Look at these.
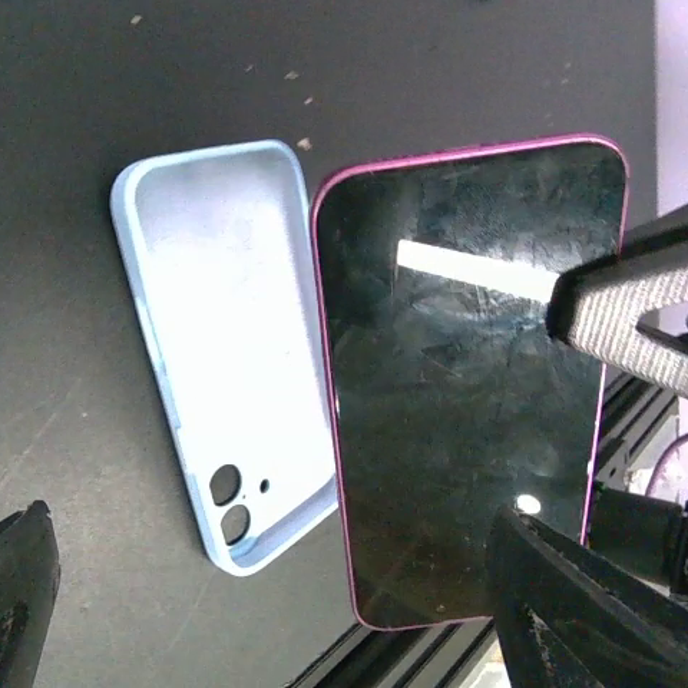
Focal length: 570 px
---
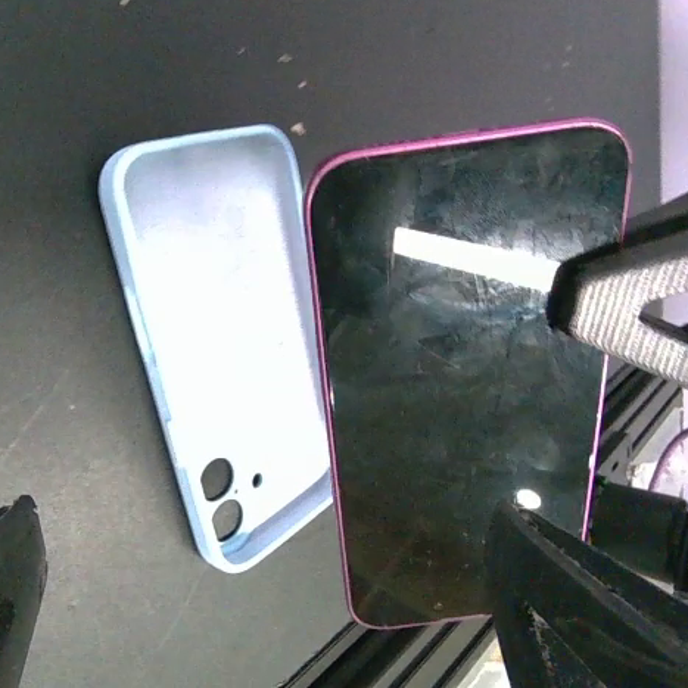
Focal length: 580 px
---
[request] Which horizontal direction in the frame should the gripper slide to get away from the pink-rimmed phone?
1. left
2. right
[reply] 1
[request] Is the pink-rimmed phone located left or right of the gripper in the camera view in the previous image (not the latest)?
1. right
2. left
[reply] 1
